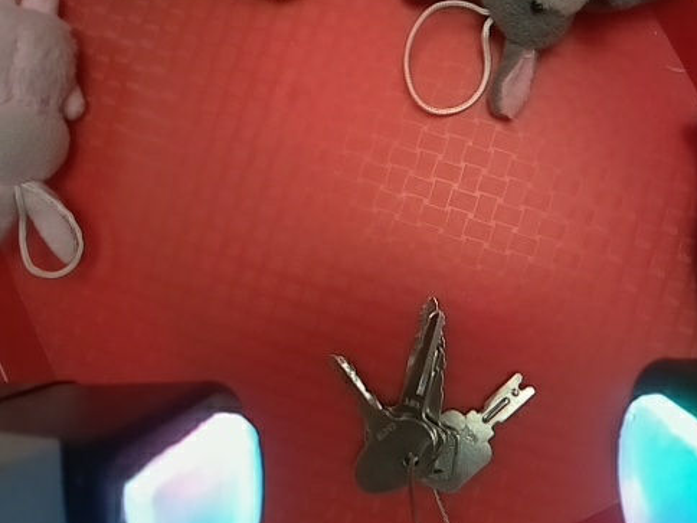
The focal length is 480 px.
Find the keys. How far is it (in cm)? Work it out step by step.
Pixel: (425, 421)
Edges: (364, 490), (522, 374)
Apparent span = √((522 - 364)² + (490 - 374)²) = 196 px
Physical span ≈ 6.9 cm
Distance = focal length · physical span / apparent span = 480 · 6.9 / 196 = 16.9 cm
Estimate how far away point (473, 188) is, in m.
0.170
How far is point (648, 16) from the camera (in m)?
0.169
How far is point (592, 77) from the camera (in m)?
0.169
